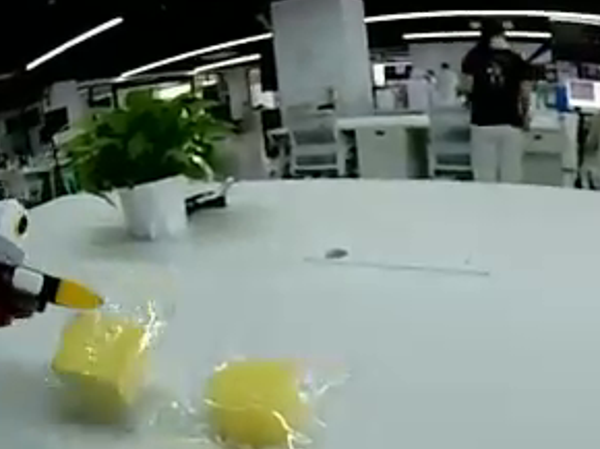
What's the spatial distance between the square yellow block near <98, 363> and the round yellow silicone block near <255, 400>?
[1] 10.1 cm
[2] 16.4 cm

[2] 16.4 cm

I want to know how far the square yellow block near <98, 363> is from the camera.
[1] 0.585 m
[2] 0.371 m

[2] 0.371 m

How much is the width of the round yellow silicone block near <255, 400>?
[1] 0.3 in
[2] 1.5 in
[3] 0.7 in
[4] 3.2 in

[4] 3.2 in

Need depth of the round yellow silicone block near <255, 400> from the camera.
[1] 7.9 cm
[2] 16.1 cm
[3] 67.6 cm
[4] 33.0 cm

[4] 33.0 cm

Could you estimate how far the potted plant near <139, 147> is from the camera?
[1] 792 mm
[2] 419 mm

[1] 792 mm

